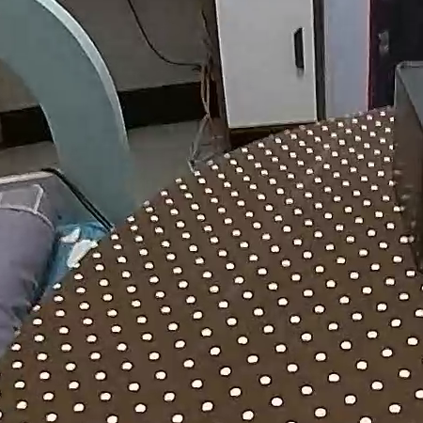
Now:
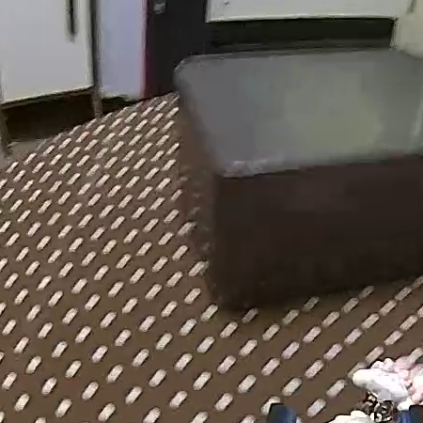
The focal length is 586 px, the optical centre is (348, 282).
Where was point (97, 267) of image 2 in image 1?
[310, 232]
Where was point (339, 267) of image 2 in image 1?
out of view
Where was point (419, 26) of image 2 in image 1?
out of view
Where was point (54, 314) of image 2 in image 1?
[264, 268]
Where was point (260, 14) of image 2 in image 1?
out of view
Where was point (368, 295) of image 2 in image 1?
out of view
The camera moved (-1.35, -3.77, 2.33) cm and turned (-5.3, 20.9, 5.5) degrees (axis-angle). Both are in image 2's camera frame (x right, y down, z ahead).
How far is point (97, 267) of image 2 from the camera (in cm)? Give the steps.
Same point in image 1: (310, 232)
Lens distortion: too large to triangulate
Estimated depth ≈ 23.3 cm
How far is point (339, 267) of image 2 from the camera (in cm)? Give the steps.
Same point in image 1: out of view, so can't triangulate
Estimated depth ≈ 23.6 cm
